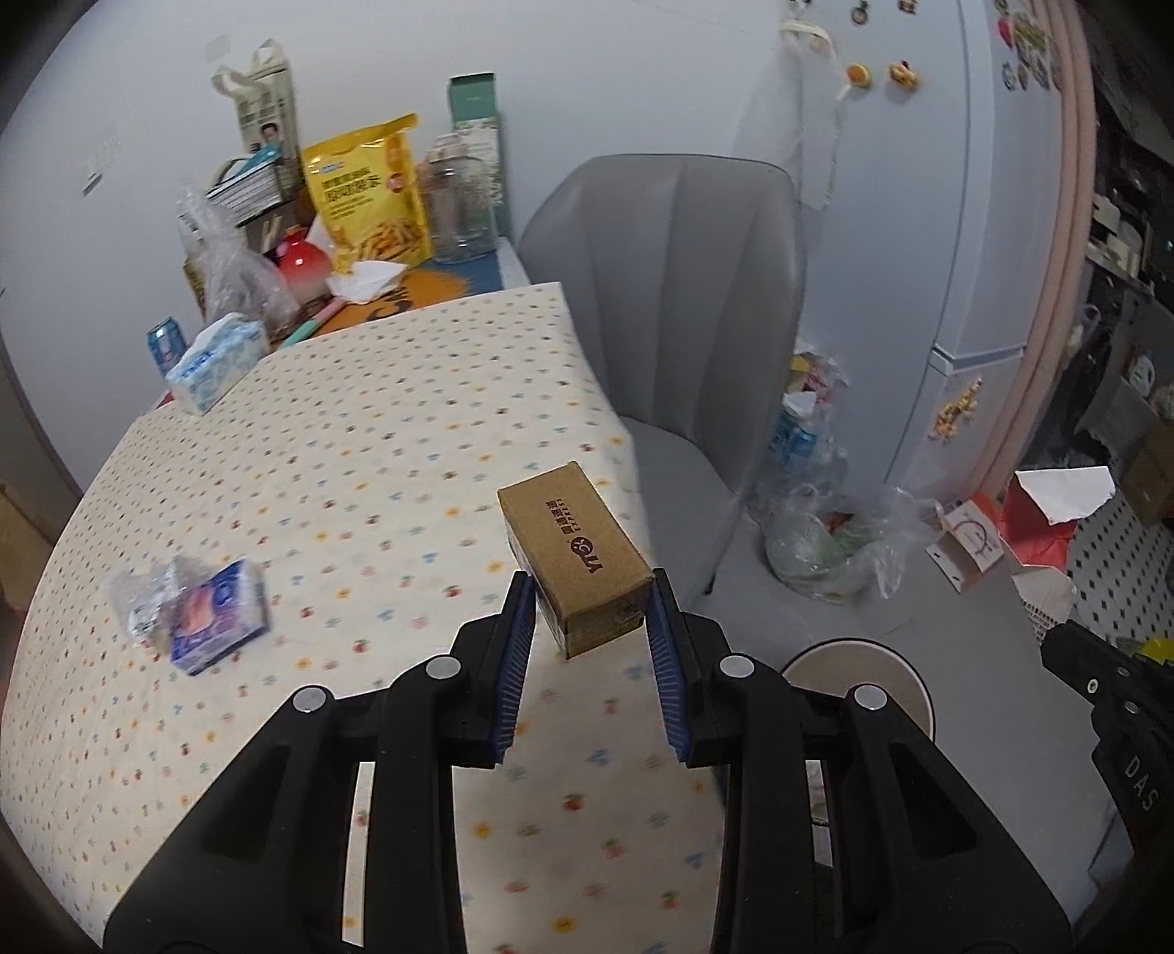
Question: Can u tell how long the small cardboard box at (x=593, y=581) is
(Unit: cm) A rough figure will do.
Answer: It's 5 centimetres long.

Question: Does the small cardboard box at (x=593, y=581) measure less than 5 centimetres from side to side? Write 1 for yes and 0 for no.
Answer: 1

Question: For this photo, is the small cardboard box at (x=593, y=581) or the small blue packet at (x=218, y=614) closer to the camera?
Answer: The small cardboard box, by the look of it.

